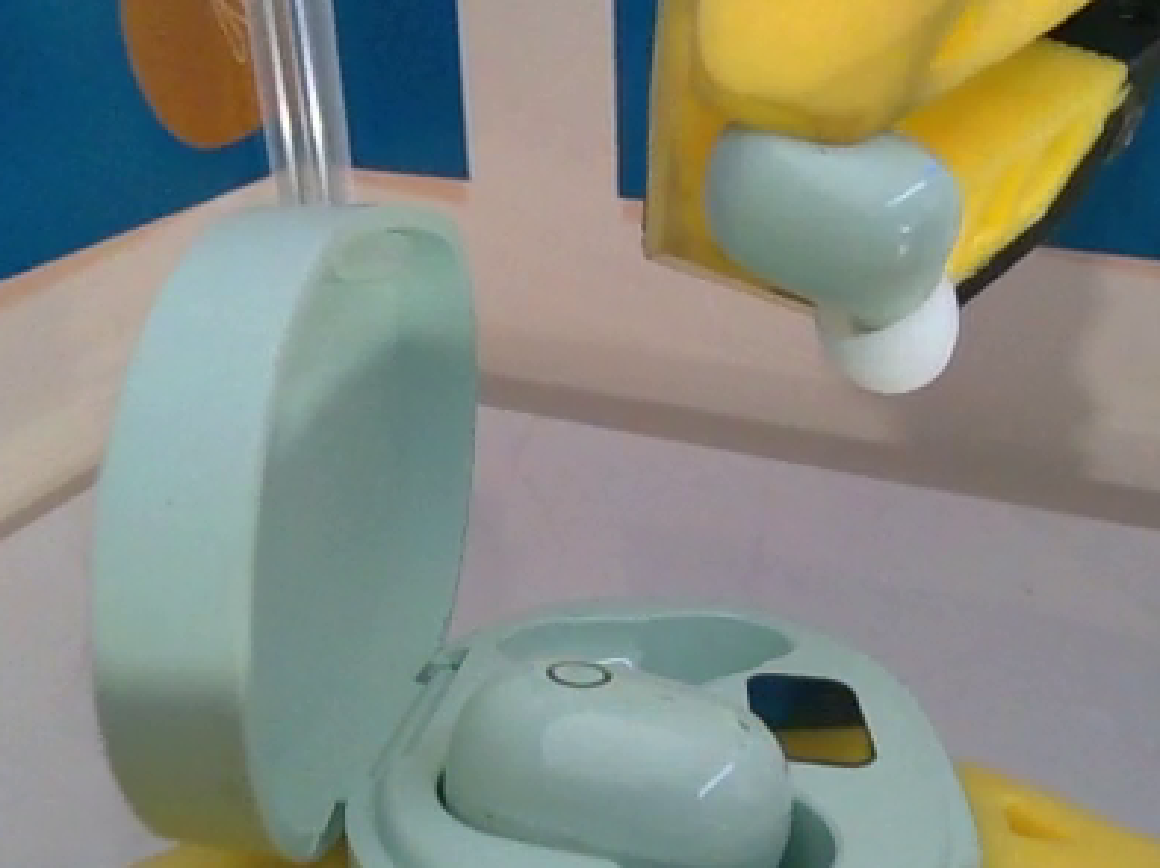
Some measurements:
After a quarter turn clockwise of the image, which of the mint plastic earbud near column 839, row 222 or the socket near column 715, row 651 lies closer to the left edge?
the socket
With two side-by-side cameras at this spot, which would have the smaller pixel offset between views: the socket near column 715, row 651 or the seated earbud near column 603, row 783?
the socket
For a person standing opposite the camera and facing it, which side of the seated earbud near column 603, row 783 is the mint plastic earbud near column 839, row 222 on from their point of view, left or right?
left
Would the socket near column 715, row 651 need a longer hook than the seated earbud near column 603, row 783 to pull it in to the camera?
yes
For the longest reach from an image edge to the mint plastic earbud near column 839, row 222, should the arm enter from the right or left edge?
left
